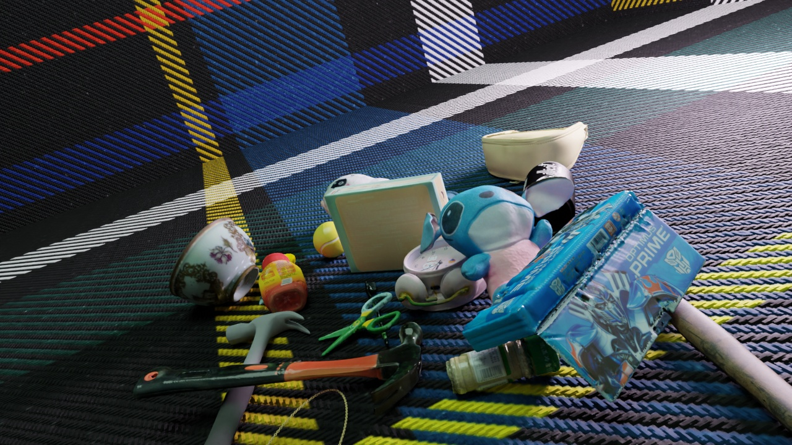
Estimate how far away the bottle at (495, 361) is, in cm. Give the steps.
Opposite edges: (448, 378), (555, 351)
Physical size across the line of sight ≈ 11.1 cm
Apparent size = √((555 − 448)² + (378 − 351)²) = 110 px
Focal length ≈ 570 px
Distance = focal length × physical size ÷ apparent size = 570 × 11.1 ÷ 110 = 57.5 cm
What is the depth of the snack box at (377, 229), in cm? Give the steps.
Opposite edges: (321, 203), (446, 203)
Physical size across the line of sight ≈ 19.4 cm
Apparent size = 446 − 321 = 125 px
Distance = focal length × physical size ÷ apparent size = 570 × 19.4 ÷ 125 = 88.5 cm
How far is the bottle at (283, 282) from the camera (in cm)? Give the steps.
Opposite edges: (280, 252), (280, 311)
Physical size across the line of sight ≈ 9.4 cm
Apparent size = 311 − 252 = 59 px
Distance = focal length × physical size ÷ apparent size = 570 × 9.4 ÷ 59 = 90.8 cm
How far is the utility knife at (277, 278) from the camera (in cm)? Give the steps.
Opposite edges: (279, 252), (279, 310)
Physical size across the line of sight ≈ 10.0 cm
Apparent size = 310 − 252 = 58 px
Distance = focal length × physical size ÷ apparent size = 570 × 10.0 ÷ 58 = 98.3 cm
